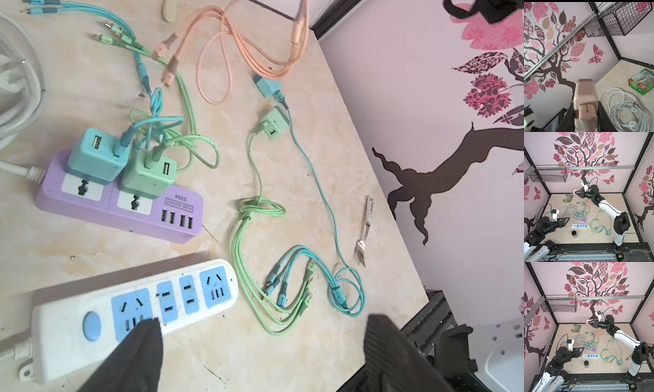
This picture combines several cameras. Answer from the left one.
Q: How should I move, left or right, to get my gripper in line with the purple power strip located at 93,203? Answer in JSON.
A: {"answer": "left"}
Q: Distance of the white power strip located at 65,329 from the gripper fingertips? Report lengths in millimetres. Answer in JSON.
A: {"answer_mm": 228}
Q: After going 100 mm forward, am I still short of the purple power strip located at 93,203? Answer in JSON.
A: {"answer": true}
